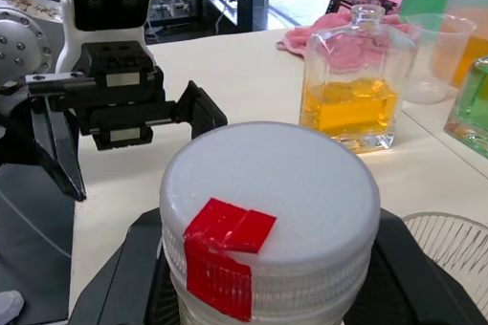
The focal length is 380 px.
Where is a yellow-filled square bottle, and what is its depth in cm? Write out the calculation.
Pixel: (359, 60)
Edges: (305, 64), (402, 87)
Span in pixels = √((402 - 305)² + (87 - 64)²) = 100 px
Real span ≈ 9.6 cm
Distance = focal length · real span / span in pixels = 380 · 9.6 / 100 = 36.5 cm
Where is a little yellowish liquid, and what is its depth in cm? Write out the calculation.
Pixel: (359, 107)
Edges: (302, 110), (396, 105)
Span in pixels = √((396 - 302)² + (110 - 105)²) = 94 px
Real span ≈ 9.3 cm
Distance = focal length · real span / span in pixels = 380 · 9.3 / 94 = 37.6 cm
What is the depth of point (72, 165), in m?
0.214
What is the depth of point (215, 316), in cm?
6.2
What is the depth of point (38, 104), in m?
0.225
